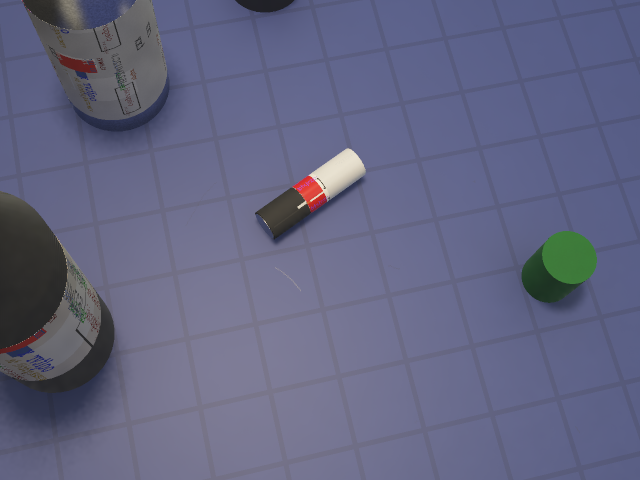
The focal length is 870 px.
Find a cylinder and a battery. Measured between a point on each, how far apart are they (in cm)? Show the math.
Cylinder: pixel (559, 266), depth ~ 45.2 cm
Battery: pixel (310, 193), depth ~ 48.0 cm
Difference in the image plane ~ 13.5 cm
Depth difference = 48.0 - 45.2 = 2.8 cm
Total distance = sqrt(difference in the image plane**2 + depth difference**2) = sqrt(13.5**2 + 2.8**2) = 13.8 cm
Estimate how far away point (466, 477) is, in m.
0.455
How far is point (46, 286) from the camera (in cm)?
33.3
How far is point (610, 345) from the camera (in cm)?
48.1
